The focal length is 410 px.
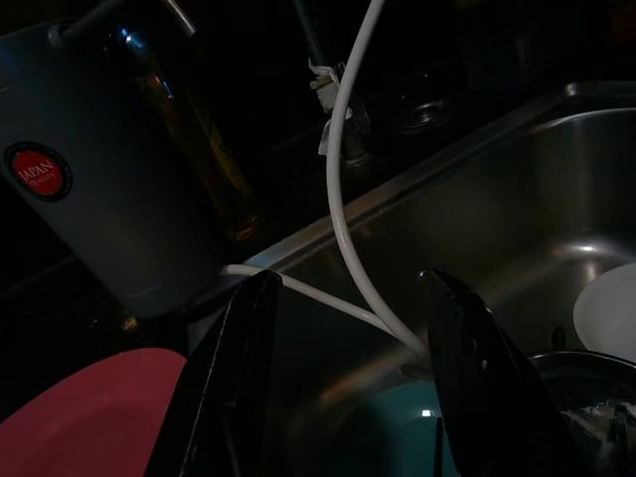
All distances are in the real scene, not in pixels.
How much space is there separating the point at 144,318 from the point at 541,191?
0.448 metres

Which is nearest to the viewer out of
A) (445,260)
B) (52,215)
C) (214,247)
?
(52,215)

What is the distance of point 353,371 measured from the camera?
0.462m

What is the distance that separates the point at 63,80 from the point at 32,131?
4.1cm

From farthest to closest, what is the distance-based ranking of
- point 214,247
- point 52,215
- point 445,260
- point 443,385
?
point 445,260 → point 214,247 → point 52,215 → point 443,385

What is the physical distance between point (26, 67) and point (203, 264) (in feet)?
0.638

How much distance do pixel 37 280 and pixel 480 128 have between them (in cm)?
52.5

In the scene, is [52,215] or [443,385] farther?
[52,215]

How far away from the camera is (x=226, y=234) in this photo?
419 mm

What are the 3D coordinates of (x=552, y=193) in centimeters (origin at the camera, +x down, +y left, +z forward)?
(-5.0, -27.0, 46.7)

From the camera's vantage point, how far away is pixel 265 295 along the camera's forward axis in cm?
8.8

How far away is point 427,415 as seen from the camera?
40.9cm

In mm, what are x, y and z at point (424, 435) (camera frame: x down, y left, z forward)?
(197, -103, 394)

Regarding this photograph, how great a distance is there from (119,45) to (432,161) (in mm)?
321

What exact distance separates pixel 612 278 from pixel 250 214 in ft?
1.249

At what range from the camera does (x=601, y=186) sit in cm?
44.7

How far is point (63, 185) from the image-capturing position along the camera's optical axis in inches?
11.62

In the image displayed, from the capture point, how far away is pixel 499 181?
17.79 inches

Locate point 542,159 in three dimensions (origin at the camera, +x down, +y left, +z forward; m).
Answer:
(-0.087, -0.251, 0.454)

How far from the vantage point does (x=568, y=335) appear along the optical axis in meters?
0.423

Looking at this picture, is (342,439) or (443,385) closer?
(443,385)

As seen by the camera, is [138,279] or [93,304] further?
[93,304]

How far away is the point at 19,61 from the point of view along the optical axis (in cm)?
26.3
